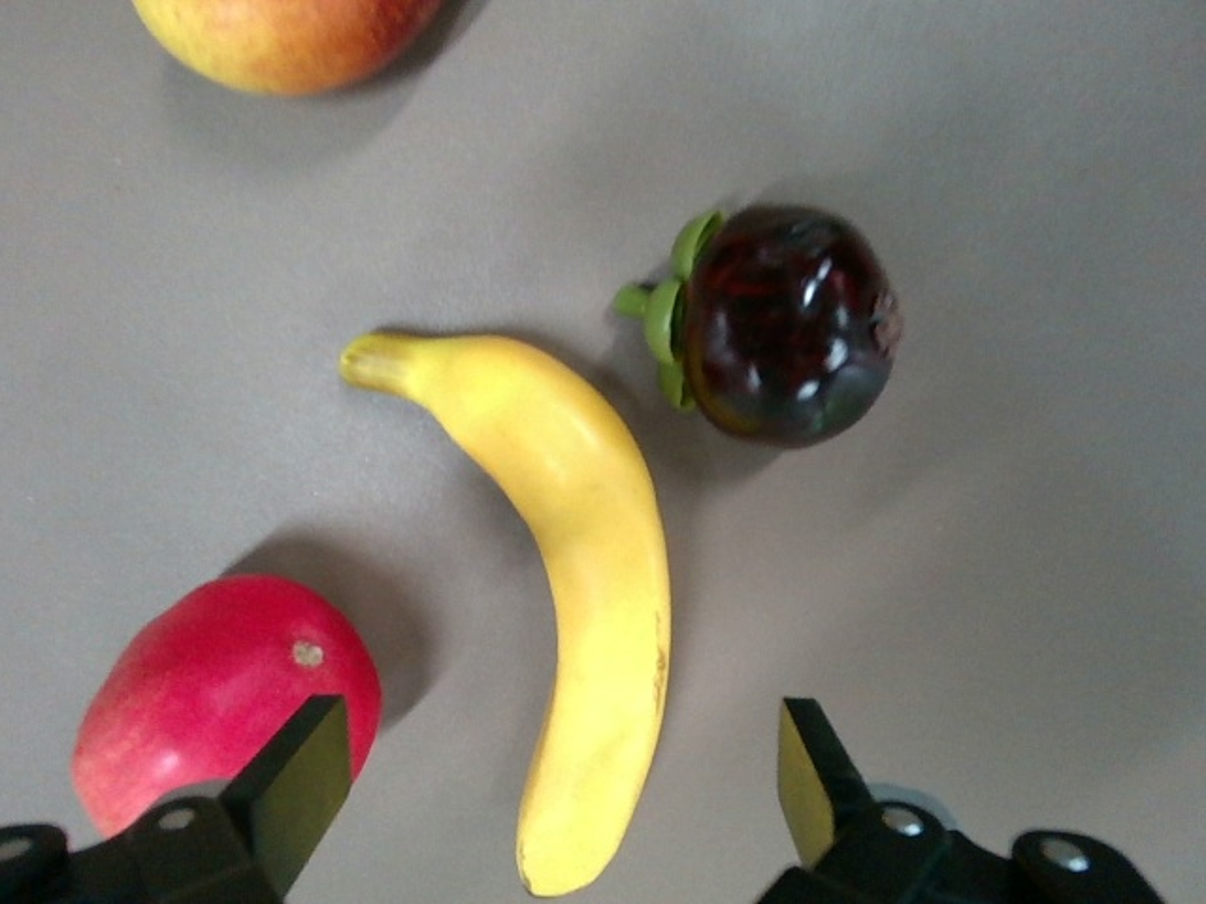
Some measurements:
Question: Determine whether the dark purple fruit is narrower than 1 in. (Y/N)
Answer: N

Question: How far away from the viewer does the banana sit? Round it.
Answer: About 8 in from the camera.

